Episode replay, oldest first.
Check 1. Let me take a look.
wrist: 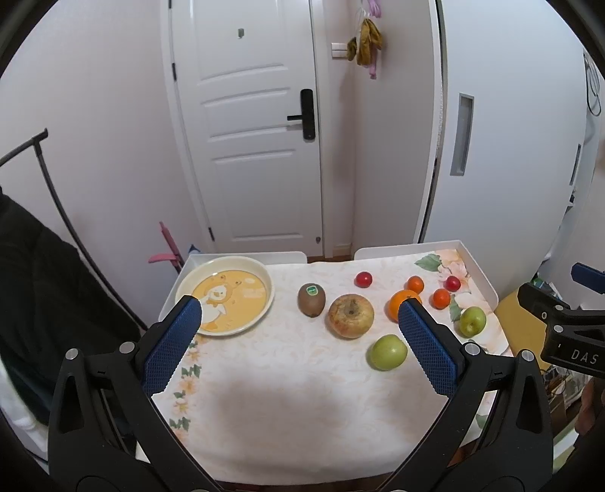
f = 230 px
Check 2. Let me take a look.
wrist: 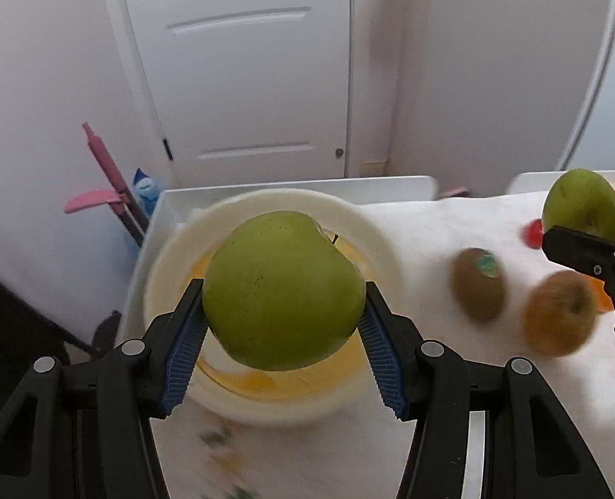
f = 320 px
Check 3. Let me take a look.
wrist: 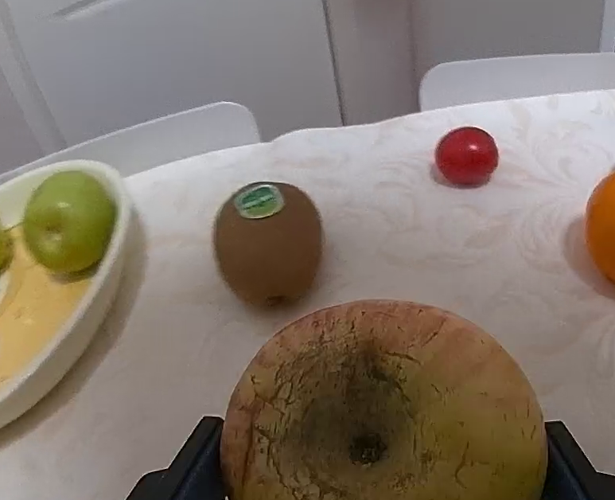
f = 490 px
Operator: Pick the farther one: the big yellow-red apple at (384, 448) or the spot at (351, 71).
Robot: The spot at (351, 71).
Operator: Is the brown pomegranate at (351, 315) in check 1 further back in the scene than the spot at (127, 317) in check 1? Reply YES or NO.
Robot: NO.
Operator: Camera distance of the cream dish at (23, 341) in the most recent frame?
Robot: Approx. 22.2 cm.
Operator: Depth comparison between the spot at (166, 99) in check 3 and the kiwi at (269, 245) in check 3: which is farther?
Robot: The spot at (166, 99) in check 3.
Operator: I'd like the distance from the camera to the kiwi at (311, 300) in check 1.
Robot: Approx. 38.3 cm.
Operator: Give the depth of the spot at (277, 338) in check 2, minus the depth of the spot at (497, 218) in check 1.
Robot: -43.5 cm.
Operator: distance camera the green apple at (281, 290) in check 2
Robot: Approx. 8.7 cm.
